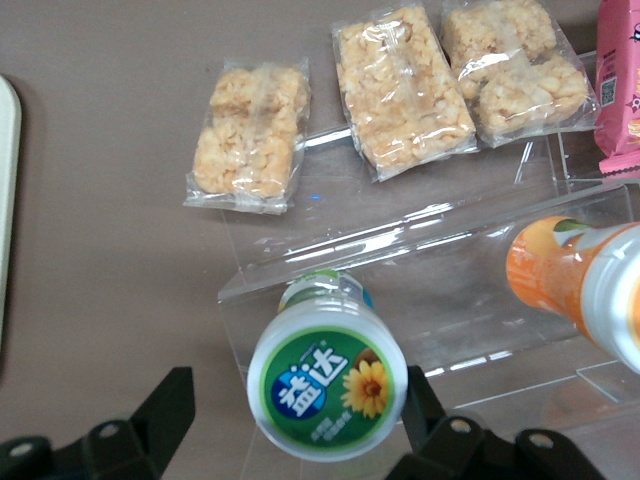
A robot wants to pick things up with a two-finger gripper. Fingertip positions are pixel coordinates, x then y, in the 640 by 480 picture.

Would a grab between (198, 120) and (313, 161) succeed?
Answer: Yes

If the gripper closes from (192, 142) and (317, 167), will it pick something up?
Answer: Yes

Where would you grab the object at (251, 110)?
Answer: [[195, 119], [322, 139]]

